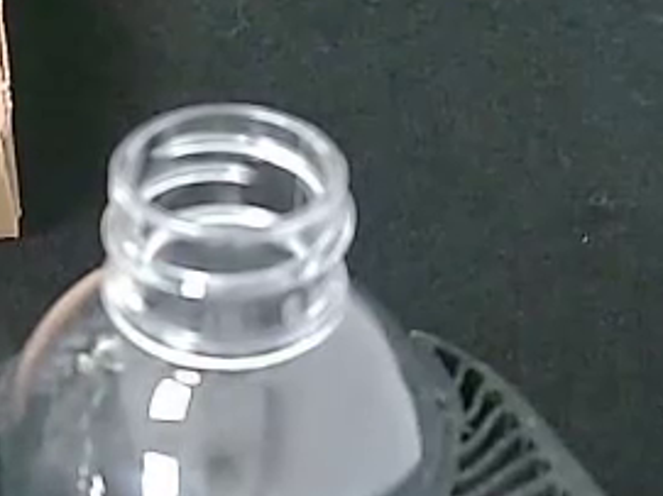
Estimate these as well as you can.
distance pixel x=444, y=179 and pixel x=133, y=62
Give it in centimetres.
8.2 cm
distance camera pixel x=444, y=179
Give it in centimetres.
27.3 cm
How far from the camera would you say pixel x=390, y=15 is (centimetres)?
28.7 cm
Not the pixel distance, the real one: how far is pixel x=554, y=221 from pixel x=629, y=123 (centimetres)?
3.4 cm
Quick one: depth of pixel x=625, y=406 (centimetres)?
25.9 cm
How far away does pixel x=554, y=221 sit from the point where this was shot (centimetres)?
27.3 cm
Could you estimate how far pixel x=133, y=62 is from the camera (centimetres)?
27.2 cm
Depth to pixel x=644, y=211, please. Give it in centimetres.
27.7 cm
